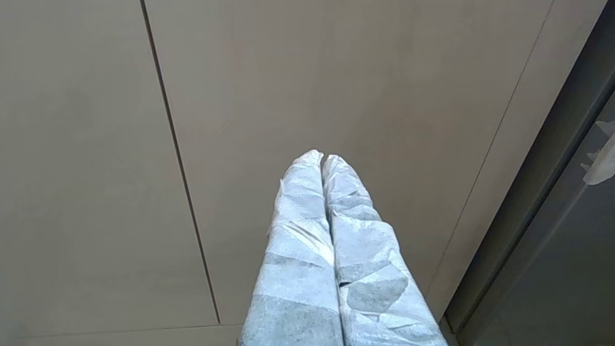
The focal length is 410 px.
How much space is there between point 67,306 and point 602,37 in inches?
34.25

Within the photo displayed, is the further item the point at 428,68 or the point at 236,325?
the point at 236,325

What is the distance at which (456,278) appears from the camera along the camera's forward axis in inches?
29.77

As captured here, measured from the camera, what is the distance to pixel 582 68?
0.481 m

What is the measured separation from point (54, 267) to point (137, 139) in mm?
314

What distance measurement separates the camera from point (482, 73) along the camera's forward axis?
457 millimetres

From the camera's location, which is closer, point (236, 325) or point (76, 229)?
point (76, 229)

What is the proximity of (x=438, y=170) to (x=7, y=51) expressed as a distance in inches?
19.97

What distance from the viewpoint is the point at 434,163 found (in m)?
0.541

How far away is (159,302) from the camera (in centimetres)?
71.2

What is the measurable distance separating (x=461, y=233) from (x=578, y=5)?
1.165 ft

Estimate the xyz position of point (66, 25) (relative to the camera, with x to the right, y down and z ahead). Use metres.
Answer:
(-0.222, -0.136, 0.367)

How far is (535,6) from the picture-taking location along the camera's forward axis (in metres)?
0.414

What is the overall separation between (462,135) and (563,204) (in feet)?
0.537

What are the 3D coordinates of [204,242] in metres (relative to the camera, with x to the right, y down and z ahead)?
(-0.156, 0.105, 0.604)

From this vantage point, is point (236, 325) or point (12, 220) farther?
point (236, 325)

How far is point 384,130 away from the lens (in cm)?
49.5

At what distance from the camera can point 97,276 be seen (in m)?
0.637

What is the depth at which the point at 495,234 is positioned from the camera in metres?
0.664

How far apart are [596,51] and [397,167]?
0.808 feet

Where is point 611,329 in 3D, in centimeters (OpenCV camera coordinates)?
(61.2, 31.6, 83.1)
